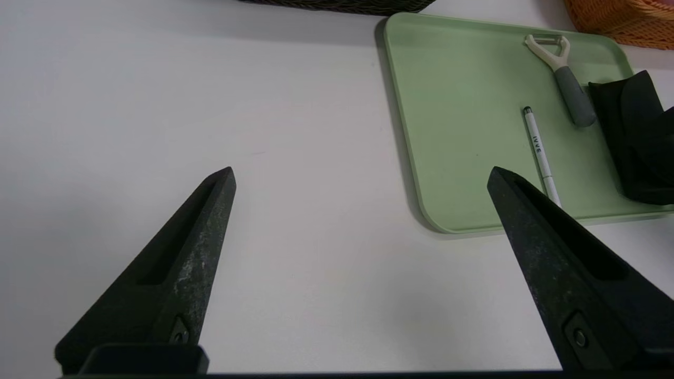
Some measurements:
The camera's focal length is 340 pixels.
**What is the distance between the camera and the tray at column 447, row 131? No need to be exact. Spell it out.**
Fifteen inches.

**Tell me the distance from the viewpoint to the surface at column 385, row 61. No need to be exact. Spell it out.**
Fifteen inches.

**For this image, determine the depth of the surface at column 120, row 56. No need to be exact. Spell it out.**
Twelve inches.

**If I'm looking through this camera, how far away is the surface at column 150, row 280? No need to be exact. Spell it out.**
Three inches.

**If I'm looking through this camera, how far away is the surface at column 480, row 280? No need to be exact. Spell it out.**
Thirteen inches.

